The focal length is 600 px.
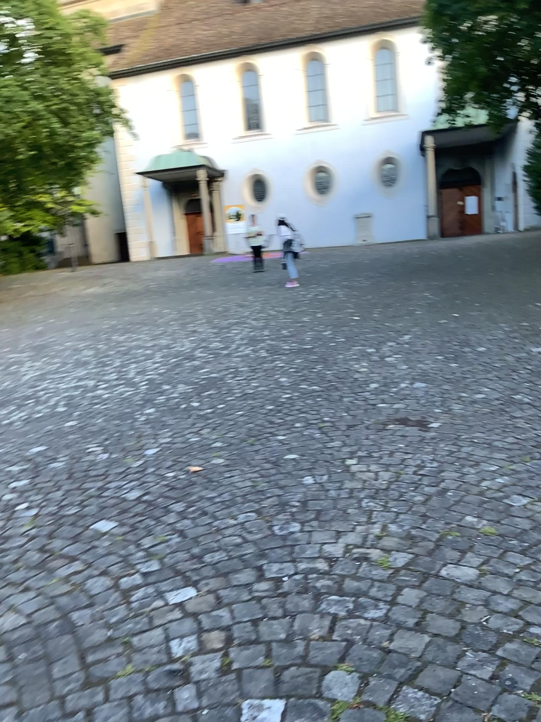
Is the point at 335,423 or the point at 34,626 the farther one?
the point at 335,423

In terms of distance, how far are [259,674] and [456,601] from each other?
635mm

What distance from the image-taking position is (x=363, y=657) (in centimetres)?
158

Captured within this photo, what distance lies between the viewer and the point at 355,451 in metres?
3.30

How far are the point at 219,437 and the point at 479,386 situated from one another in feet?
6.28

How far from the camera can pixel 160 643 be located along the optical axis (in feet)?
5.65

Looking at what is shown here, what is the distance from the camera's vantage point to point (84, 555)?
233 centimetres

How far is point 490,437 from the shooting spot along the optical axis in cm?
327

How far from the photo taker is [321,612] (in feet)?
5.90

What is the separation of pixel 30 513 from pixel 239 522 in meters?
1.04

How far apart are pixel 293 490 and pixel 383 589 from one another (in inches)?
37.6

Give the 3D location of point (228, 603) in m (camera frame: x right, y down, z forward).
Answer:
(-0.13, 0.78, 1.89)

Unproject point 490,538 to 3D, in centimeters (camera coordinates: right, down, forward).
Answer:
(79, 66, 215)

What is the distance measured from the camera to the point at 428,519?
2.37 metres

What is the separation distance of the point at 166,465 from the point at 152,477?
178 mm

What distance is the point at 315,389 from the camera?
4.83 meters

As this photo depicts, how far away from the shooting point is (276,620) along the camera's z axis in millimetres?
1774

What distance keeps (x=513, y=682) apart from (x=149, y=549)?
137 cm

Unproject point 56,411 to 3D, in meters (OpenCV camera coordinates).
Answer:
(-1.76, 0.48, 4.97)
